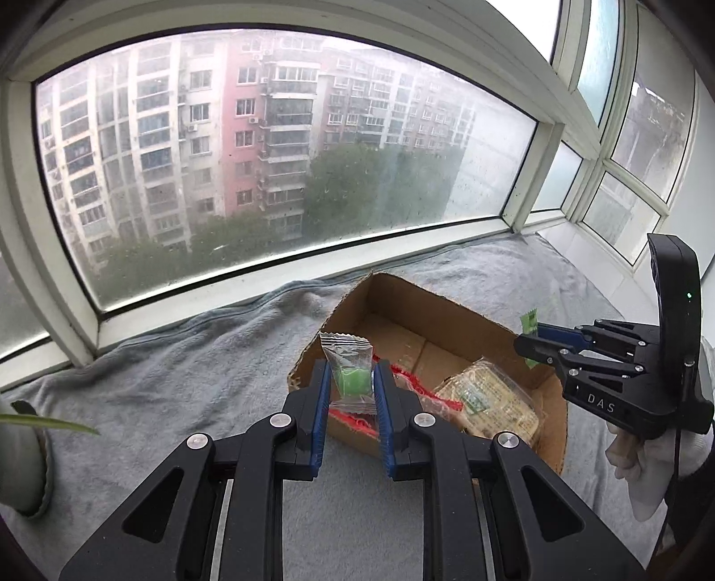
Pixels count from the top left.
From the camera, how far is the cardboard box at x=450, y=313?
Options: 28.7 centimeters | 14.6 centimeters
28.7 centimeters
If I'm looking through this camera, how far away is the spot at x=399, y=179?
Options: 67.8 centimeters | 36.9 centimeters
36.9 centimeters
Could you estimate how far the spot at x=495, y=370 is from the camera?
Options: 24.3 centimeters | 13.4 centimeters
24.3 centimeters
